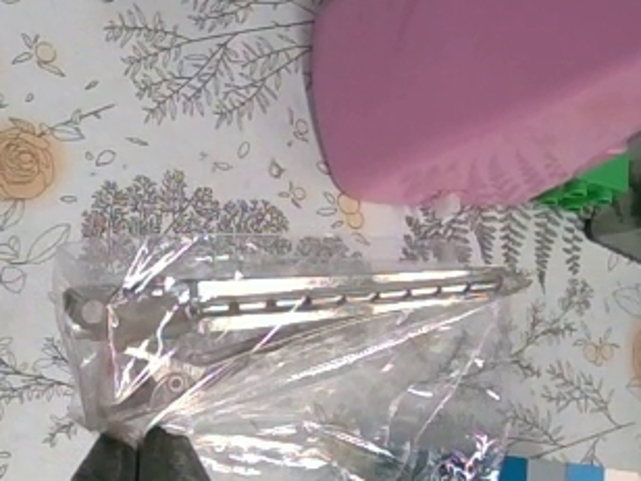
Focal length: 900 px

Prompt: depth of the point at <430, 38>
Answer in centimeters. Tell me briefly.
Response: 34.5 cm, roughly.

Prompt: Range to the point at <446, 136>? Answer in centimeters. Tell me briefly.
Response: Around 34.1 cm.

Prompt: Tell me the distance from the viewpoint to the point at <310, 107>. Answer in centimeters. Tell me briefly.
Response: 38.8 cm from the camera.

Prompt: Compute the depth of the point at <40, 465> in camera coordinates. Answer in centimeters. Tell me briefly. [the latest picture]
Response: The camera is 29.6 cm from the point at <40, 465>.

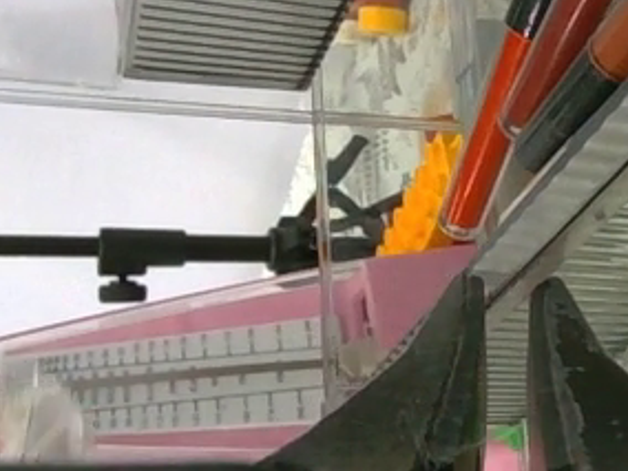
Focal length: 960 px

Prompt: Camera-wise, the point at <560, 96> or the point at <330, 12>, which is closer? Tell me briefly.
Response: The point at <560, 96>.

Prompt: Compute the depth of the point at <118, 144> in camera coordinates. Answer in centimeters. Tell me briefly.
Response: 78.8 cm, roughly.

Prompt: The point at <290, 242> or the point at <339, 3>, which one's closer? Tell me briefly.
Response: The point at <339, 3> is the nearer one.

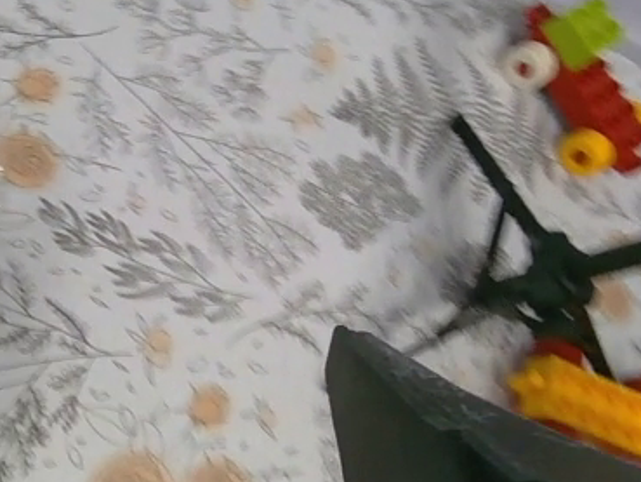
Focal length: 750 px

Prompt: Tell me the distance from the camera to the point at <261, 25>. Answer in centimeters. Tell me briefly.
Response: The depth is 41.8 cm.

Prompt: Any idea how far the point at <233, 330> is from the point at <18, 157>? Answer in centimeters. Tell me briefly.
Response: They're about 13.1 cm apart.

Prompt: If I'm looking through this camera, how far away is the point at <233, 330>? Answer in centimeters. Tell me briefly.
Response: Estimated at 36.1 cm.

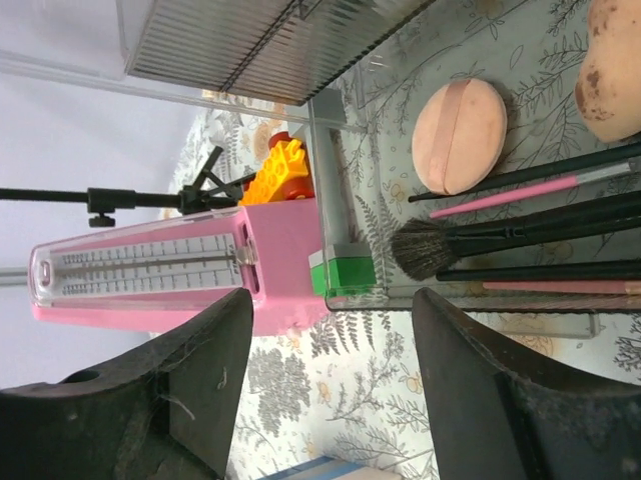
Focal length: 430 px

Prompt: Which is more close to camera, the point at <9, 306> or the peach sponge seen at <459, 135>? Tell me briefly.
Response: Going with the peach sponge seen at <459, 135>.

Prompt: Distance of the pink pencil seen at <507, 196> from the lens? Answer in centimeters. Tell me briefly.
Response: Roughly 20.5 cm from the viewpoint.

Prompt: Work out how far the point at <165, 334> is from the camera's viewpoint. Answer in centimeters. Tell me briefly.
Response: Its depth is about 10.3 cm.

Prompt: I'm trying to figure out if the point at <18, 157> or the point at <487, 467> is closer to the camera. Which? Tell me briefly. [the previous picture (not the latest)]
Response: Looks like the point at <487, 467>.

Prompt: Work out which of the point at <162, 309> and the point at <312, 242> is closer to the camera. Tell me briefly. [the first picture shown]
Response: The point at <162, 309>, by the look of it.

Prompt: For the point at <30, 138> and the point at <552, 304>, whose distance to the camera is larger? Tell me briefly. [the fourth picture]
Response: The point at <30, 138> sits farther back.

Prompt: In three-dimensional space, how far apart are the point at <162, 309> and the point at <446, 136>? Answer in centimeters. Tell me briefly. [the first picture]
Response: Straight line: 21.6 cm.

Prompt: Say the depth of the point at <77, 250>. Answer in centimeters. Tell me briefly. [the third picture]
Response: Its depth is about 33.1 cm.

